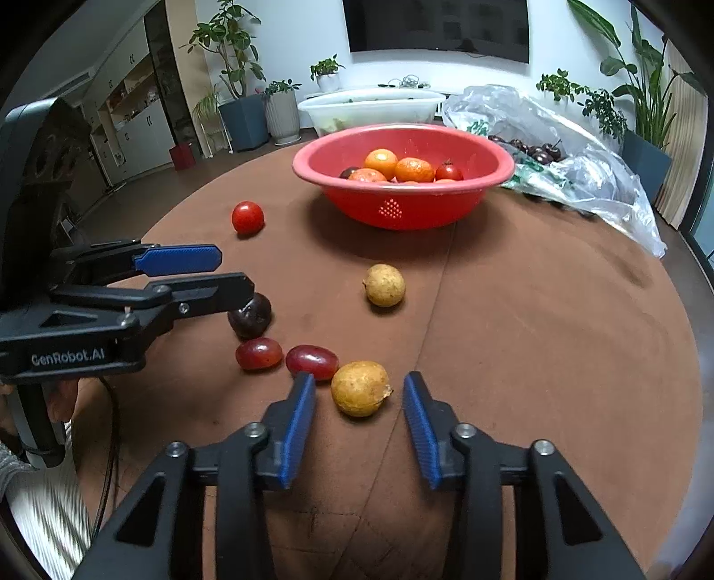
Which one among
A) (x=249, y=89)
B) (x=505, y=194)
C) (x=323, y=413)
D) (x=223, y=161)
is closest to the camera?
(x=323, y=413)

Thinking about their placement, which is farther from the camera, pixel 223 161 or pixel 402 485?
pixel 223 161

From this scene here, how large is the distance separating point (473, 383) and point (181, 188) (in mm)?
2654

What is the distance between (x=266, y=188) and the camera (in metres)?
0.314

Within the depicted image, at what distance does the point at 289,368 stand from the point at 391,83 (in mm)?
2371

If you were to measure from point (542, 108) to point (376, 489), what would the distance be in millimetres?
419

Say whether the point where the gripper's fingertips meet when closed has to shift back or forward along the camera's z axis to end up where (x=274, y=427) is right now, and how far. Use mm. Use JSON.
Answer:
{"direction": "back", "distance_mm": 49}

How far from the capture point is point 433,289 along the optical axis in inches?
6.91

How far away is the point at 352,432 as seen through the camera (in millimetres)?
123

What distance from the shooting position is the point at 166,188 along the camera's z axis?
2029mm

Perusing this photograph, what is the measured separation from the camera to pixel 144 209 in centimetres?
181.4

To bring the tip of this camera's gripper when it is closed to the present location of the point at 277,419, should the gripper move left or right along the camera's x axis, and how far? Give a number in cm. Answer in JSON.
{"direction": "left", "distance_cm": 2.8}

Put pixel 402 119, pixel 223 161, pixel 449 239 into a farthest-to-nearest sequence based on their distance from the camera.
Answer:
pixel 223 161
pixel 402 119
pixel 449 239

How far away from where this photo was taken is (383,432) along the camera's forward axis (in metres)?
0.121

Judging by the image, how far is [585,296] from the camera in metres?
0.157

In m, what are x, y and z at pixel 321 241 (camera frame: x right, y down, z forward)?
(-0.031, -0.057, 0.221)

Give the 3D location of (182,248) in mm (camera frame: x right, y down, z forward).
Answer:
(-114, -40, 147)

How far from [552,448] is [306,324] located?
146 millimetres

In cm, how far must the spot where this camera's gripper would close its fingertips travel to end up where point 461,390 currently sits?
5.2

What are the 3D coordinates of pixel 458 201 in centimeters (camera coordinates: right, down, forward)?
(7.1, -7.6, 17.4)

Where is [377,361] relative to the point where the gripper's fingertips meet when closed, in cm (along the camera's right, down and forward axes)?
(1.0, -0.9, 1.8)

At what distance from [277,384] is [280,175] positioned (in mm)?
306

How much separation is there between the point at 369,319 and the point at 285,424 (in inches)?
3.72

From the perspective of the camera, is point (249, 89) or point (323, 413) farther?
point (249, 89)

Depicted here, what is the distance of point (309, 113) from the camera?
0.318 m

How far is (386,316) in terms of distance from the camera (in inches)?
6.51

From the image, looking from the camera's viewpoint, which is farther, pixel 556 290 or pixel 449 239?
pixel 449 239
